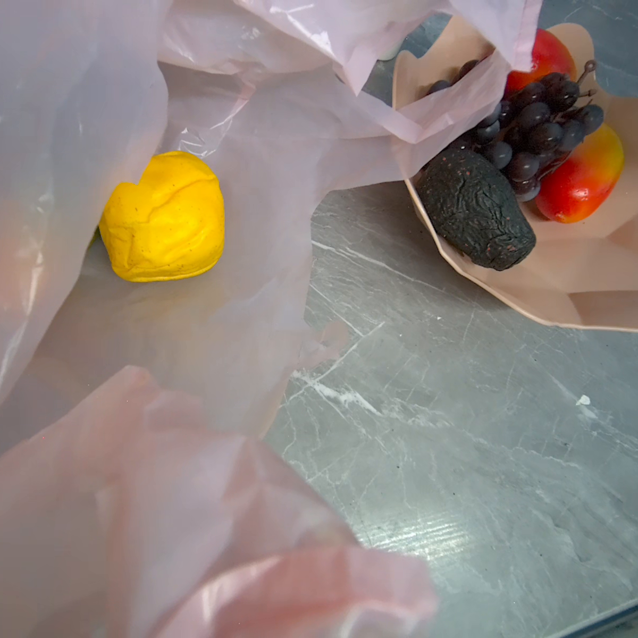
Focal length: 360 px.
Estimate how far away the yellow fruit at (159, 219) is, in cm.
20.6
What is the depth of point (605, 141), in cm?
28.2
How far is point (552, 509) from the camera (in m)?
0.25
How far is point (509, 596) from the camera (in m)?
0.23
